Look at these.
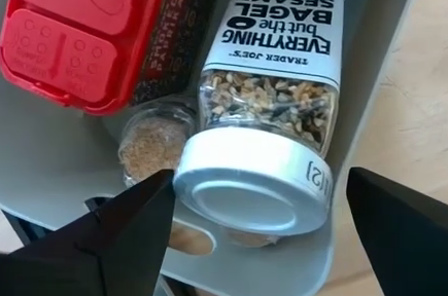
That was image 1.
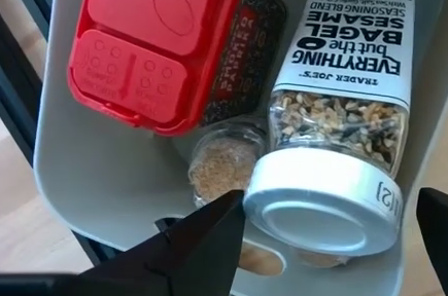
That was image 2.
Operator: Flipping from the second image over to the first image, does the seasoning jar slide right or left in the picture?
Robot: Left
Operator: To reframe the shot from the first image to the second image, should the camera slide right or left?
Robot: Left
